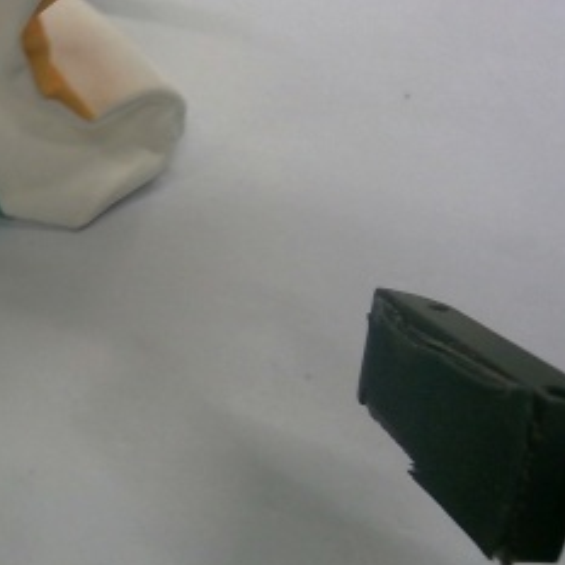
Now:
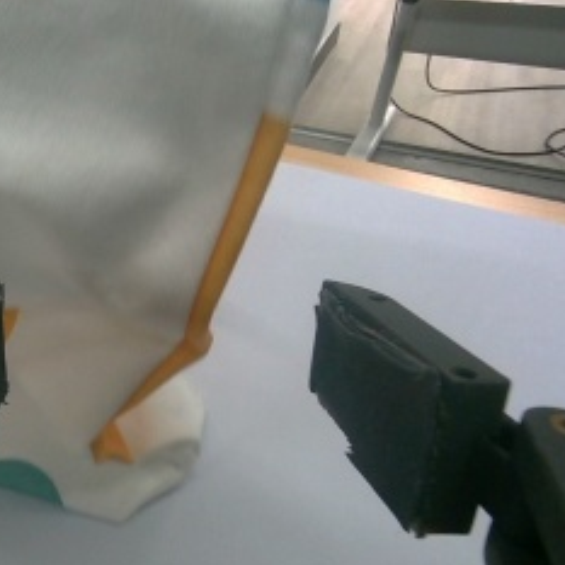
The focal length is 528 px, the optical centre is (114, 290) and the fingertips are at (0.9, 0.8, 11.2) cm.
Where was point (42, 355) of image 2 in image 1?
out of view
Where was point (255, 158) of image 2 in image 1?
out of view
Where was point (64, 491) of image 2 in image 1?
[1, 192]
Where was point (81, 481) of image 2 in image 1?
[22, 178]
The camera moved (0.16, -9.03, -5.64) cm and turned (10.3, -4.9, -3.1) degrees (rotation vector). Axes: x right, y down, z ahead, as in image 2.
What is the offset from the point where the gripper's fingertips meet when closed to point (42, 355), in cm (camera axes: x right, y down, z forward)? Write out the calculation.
Match in image 1: out of view, so can't triangulate
Depth by eye ≈ 19.7 cm
Right of the camera = (x - centre x) × depth / focal length = (42 - 114) × 19.7 / 528 = -2.7 cm
Down from the camera = (y - centre y) × depth / focal length = (355 - 290) × 19.7 / 528 = 2.4 cm
From the fingertips = (right, down, depth) - fingertips = (-2.7, 2.4, 19.7) - (0.9, 0.8, 11.2) = (-3.6, 1.6, 8.5) cm
Between the fingers? no
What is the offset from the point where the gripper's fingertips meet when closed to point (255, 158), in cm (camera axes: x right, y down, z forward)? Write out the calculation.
Match in image 1: out of view, so can't triangulate
Depth by eye ≈ 13.9 cm
Right of the camera = (x - centre x) × depth / focal length = (255 - 114) × 13.9 / 528 = 3.7 cm
Down from the camera = (y - centre y) × depth / focal length = (158 - 290) × 13.9 / 528 = -3.5 cm
From the fingertips = (right, down, depth) - fingertips = (3.7, -3.5, 13.9) - (0.9, 0.8, 11.2) = (2.8, -4.3, 2.7) cm
Between the fingers? no
